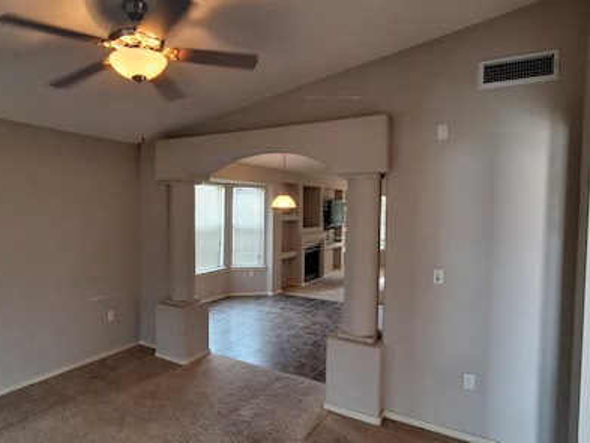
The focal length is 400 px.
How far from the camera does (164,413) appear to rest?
3.07 m

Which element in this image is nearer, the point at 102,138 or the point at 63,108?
the point at 63,108

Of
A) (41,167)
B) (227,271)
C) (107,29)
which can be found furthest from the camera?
(227,271)

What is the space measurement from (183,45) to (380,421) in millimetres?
3089

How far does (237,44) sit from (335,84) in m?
1.05

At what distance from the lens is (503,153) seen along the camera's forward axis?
114 inches

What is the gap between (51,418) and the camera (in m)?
2.86

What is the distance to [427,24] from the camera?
2830 millimetres

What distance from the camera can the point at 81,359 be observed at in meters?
3.81

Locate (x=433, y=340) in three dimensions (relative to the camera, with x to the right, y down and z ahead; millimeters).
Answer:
(1000, 881, 3123)

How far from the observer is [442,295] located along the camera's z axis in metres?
3.09

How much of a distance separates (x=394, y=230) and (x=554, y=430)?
1.63 meters

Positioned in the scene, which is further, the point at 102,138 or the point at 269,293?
the point at 269,293

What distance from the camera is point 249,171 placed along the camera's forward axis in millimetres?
6933

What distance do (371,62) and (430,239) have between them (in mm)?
1451

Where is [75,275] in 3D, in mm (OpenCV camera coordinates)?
(-2194, 540, 3713)

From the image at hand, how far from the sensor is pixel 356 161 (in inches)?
124

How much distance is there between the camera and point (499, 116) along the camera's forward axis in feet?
9.47

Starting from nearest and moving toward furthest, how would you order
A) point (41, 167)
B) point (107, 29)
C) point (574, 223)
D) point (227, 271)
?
1. point (107, 29)
2. point (574, 223)
3. point (41, 167)
4. point (227, 271)

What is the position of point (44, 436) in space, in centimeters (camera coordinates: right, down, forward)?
(-180, 154, 263)

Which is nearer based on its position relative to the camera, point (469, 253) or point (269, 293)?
point (469, 253)

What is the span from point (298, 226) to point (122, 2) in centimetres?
669

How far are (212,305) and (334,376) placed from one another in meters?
3.72
